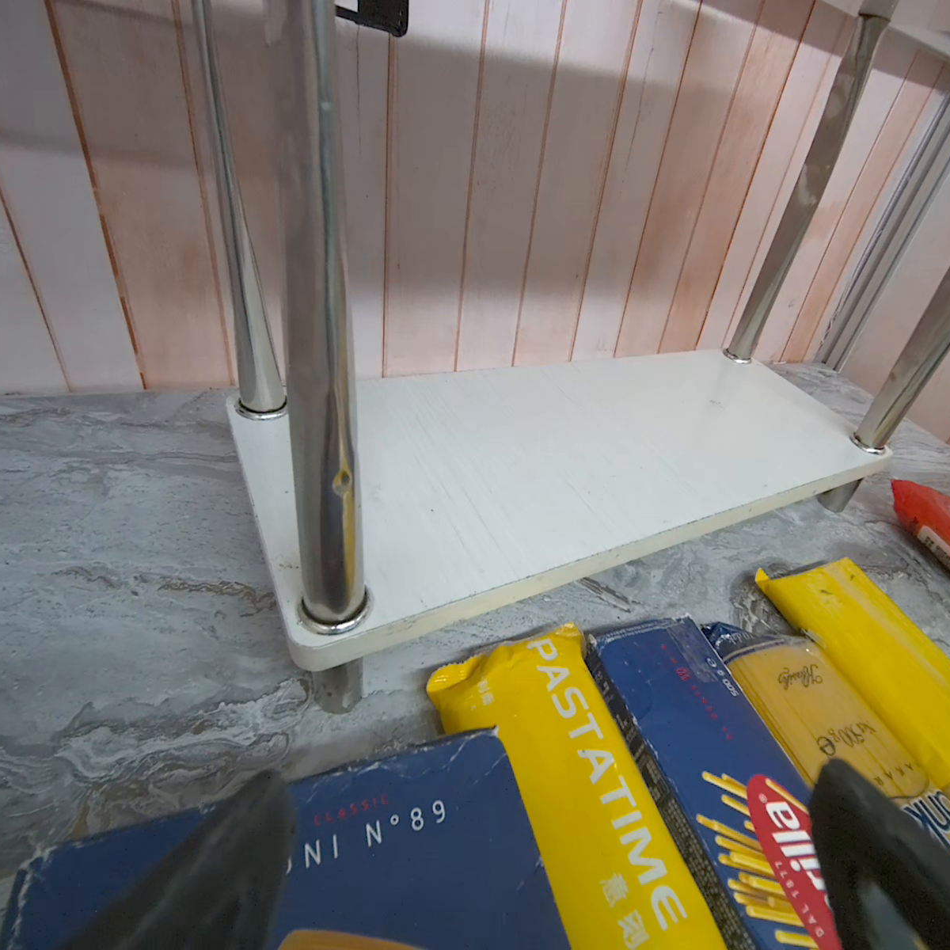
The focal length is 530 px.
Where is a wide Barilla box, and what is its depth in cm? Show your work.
Pixel: (726, 783)
Endpoints: (664, 818), (786, 756)
Size in the image = √((786 − 664)² + (818 − 756)²) = 137 px
Physical size ≈ 6.7 cm
Depth = focal length × physical size / size in the image = 530 × 6.7 / 137 = 25.9 cm
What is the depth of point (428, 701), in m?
0.280
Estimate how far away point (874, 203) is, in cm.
74.0
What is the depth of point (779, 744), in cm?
27.9
